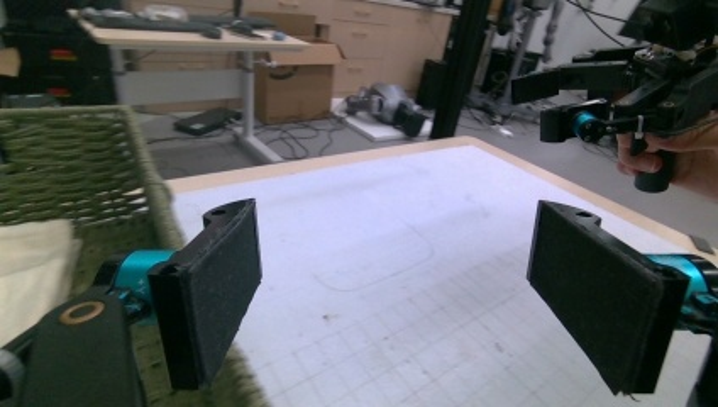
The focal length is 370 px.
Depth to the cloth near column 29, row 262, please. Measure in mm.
Maybe 281 mm.
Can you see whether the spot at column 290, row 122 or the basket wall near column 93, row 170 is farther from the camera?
The spot at column 290, row 122, it's more distant.
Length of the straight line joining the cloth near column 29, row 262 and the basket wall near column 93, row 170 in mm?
Close to 90 mm.
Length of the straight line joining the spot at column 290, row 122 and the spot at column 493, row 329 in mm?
Roughly 2435 mm.
